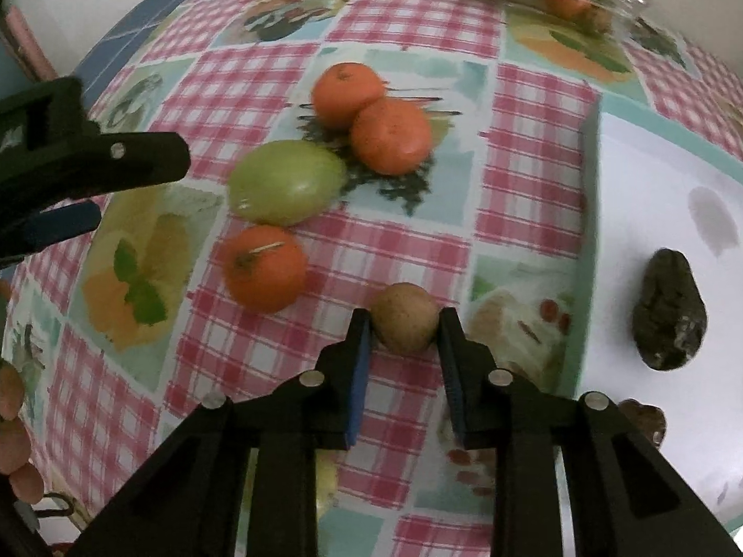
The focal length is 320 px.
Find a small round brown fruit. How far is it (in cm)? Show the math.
Location: (403, 312)
Endpoints: (380, 292), (430, 342)
Size in the image = sqrt((430 - 380)^2 + (342 - 292)^2) = 71 px
Actual size ≈ 2.5 cm
Depth = focal length * actual size / size in the image = 320 * 2.5 / 71 = 11.3 cm
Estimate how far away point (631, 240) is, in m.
0.131
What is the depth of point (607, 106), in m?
0.136
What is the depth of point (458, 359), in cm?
8.9
